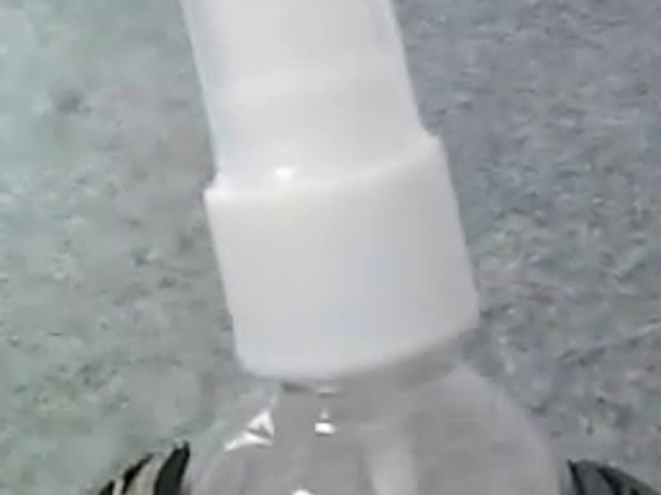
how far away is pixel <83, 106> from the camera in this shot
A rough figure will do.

about 47 centimetres

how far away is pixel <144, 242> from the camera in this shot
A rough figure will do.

about 40 centimetres

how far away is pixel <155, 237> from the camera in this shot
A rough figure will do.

about 40 centimetres

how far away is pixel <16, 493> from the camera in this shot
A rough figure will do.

about 33 centimetres

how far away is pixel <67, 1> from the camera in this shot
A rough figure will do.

about 54 centimetres

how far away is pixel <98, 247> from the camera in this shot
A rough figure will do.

about 40 centimetres

